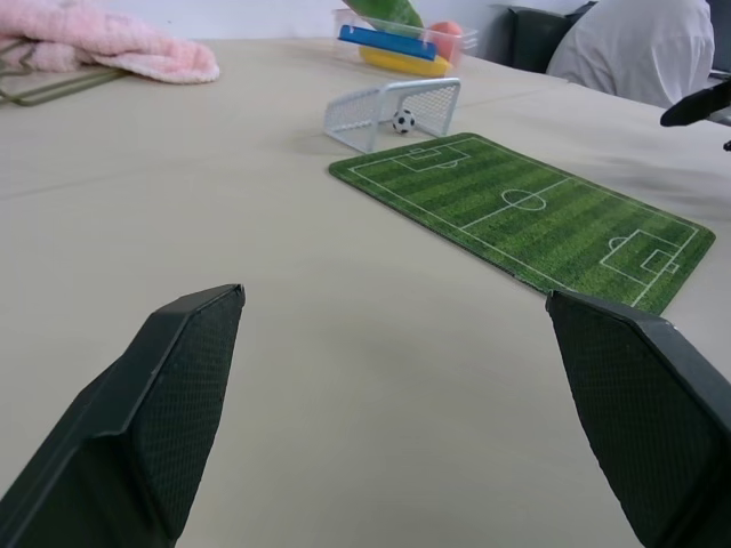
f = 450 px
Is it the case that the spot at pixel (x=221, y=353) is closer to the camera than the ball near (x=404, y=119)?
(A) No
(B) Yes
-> B
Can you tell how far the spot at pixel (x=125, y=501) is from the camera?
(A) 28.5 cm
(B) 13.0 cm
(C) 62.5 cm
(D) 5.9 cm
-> D
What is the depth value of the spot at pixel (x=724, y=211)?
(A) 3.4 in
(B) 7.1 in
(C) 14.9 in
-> C
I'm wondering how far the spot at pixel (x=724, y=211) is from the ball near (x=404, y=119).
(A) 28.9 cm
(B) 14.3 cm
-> A
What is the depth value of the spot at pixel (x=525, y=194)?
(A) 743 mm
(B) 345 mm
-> B
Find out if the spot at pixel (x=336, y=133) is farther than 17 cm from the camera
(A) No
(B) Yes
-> B
